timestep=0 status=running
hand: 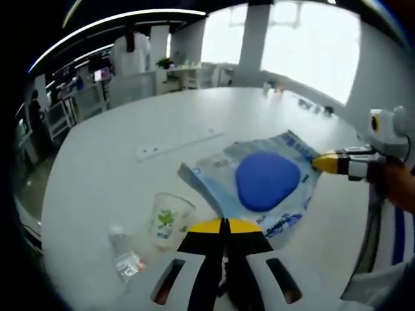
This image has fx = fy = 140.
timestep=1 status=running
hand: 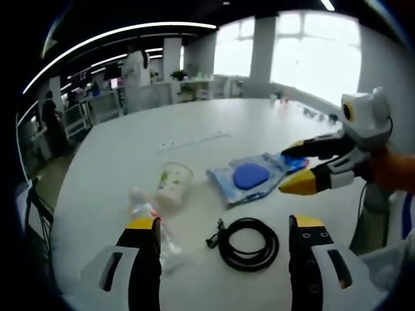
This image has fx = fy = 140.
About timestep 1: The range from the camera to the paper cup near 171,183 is 25 cm.
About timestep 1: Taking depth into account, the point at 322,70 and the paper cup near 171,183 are 256 cm apart.
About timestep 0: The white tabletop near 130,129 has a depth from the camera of 44 cm.
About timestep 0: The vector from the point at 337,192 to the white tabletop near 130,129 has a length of 75 cm.
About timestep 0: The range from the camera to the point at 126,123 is 48 cm.
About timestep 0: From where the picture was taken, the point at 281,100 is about 98 cm away.
